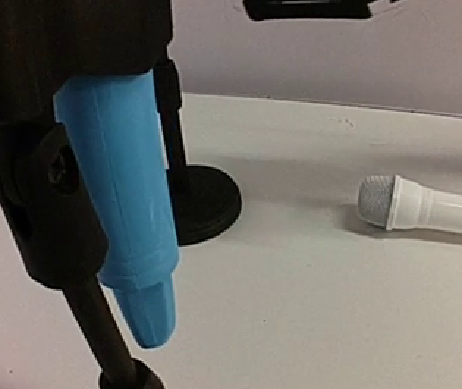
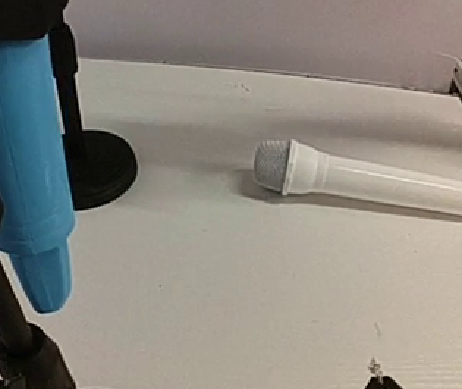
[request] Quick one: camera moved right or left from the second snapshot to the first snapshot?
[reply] Left.
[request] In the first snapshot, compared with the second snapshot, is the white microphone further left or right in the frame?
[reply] Right.
